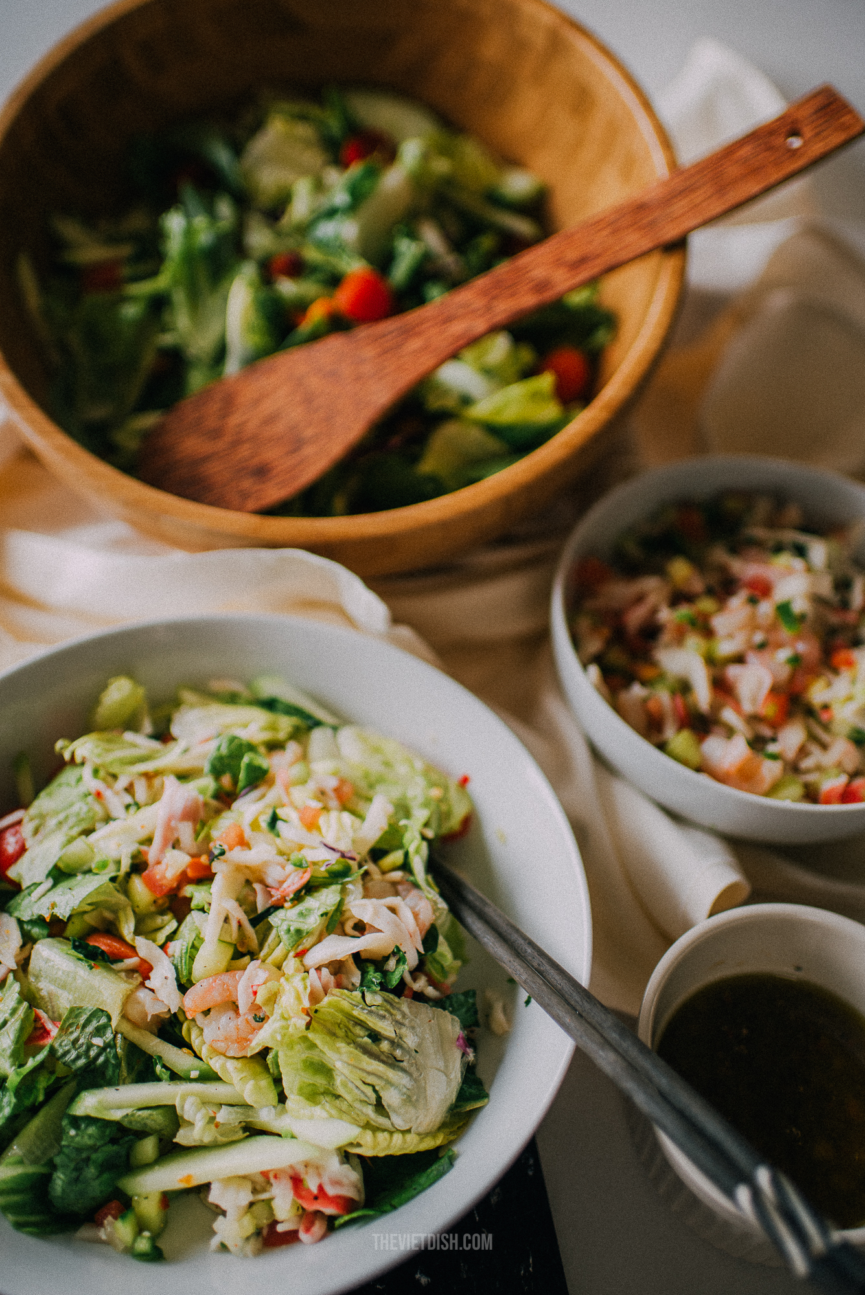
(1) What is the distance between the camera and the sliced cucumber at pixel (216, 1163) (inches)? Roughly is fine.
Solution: The sliced cucumber at pixel (216, 1163) appears at a camera distance of 14 inches.
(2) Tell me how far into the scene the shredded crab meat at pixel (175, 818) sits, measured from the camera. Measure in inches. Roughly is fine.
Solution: The depth of the shredded crab meat at pixel (175, 818) is 16 inches.
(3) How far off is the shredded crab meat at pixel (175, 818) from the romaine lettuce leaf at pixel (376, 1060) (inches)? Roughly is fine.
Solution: A string stretched from the romaine lettuce leaf at pixel (376, 1060) to the shredded crab meat at pixel (175, 818) would measure 4 inches.
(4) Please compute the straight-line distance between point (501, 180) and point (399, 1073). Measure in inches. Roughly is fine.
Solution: Point (501, 180) and point (399, 1073) sit about 17 inches from each other.
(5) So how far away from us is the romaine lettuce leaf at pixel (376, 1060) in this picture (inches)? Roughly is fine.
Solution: As far as I can tell, the romaine lettuce leaf at pixel (376, 1060) is 14 inches from the camera.
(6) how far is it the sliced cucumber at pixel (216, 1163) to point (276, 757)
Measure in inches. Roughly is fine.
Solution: The direct distance between the sliced cucumber at pixel (216, 1163) and point (276, 757) works out to 5 inches.
